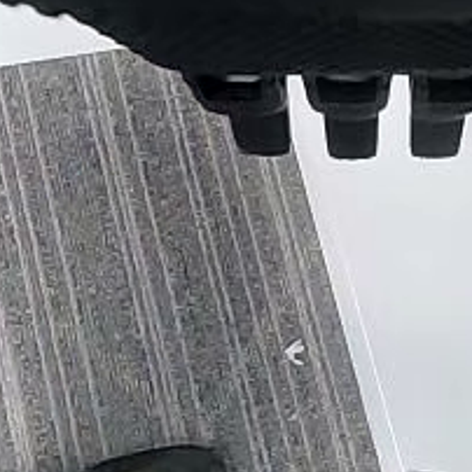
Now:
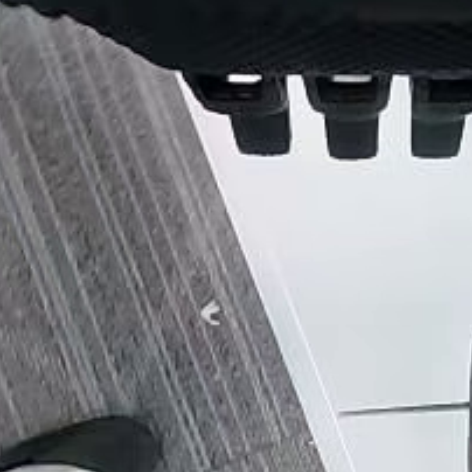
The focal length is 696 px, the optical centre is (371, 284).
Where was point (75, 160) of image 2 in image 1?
[184, 195]
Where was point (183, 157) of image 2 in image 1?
[285, 198]
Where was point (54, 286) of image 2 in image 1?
[152, 313]
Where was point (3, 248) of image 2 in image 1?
[109, 274]
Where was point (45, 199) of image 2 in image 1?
[152, 230]
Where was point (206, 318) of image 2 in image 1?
[290, 357]
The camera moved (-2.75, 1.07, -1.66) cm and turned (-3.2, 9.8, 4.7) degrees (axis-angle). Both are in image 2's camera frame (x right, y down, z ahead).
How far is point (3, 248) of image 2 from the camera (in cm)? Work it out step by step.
Same point in image 1: (109, 274)
Lens distortion: small
Without the rotation = (109, 274) rotated by (3.2, -9.8, -4.7) degrees = (-40, 261)
Parallax in x = -40 - 3 = -43 px
Pixels from centre = -40 - 371 = -411 px
Depth = (focal length * move right - pixels from centre * move ahead) / parallax = (696 * (-2.75) - (-411) * (-1.66)) / (-43) = (-1914 - 682.26) / (-43) = -2596.26 / (-43) = 60.4 cm
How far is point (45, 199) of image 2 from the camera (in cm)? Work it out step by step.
Same point in image 1: (152, 230)
Lens distortion: small
Without the rotation = (152, 230) rotated by (3.2, -9.8, -4.7) degrees = (5, 210)
Parallax in x = 5 - 45 = -40 px
Pixels from centre = 5 - 371 = -366 px
Depth = (focal length * move right - pixels from centre * move ahead) / parallax = (696 * (-2.75) - (-366) * (-1.66)) / (-40) = (-1914 - 607.56) / (-40) = -2521.56 / (-40) = 63.0 cm
